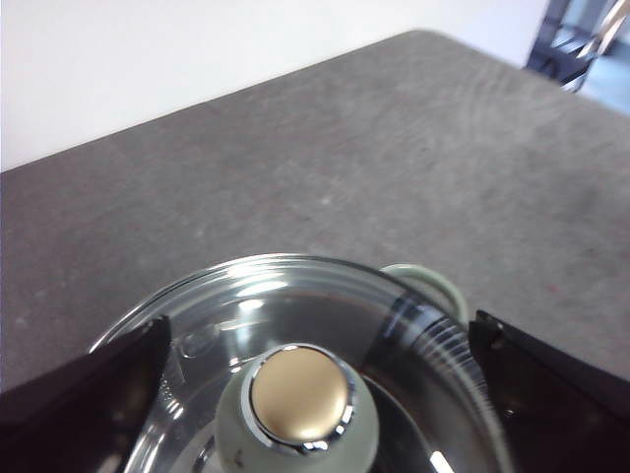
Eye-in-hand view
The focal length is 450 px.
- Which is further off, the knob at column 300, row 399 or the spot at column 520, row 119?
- Of the knob at column 300, row 399 and the spot at column 520, row 119, the one sitting further away is the spot at column 520, row 119.
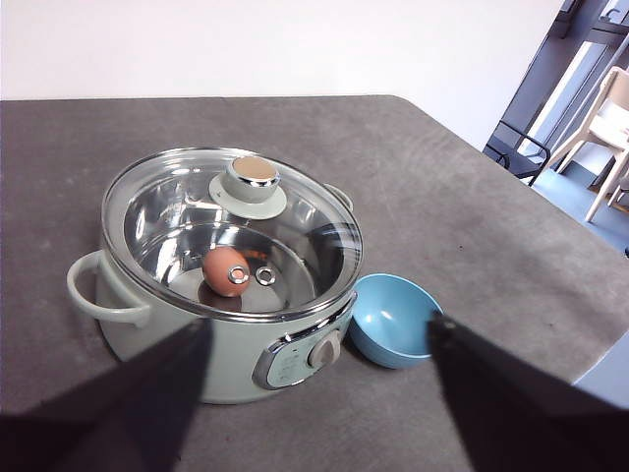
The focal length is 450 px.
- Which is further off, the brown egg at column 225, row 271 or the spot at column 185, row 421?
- Of the brown egg at column 225, row 271 and the spot at column 185, row 421, the one sitting further away is the brown egg at column 225, row 271.
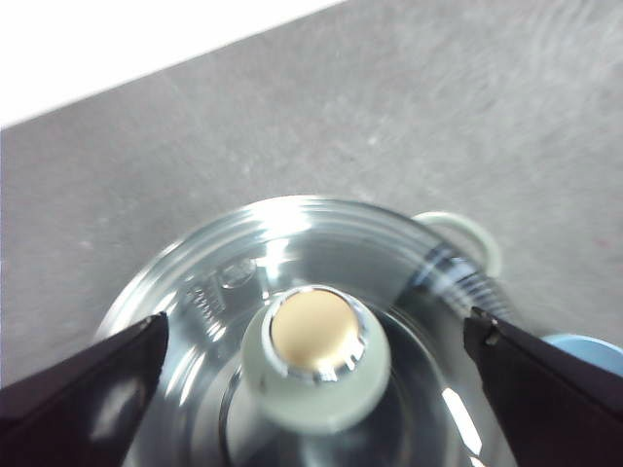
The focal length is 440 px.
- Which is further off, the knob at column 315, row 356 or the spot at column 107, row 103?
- Of the knob at column 315, row 356 and the spot at column 107, row 103, the one sitting further away is the spot at column 107, row 103.
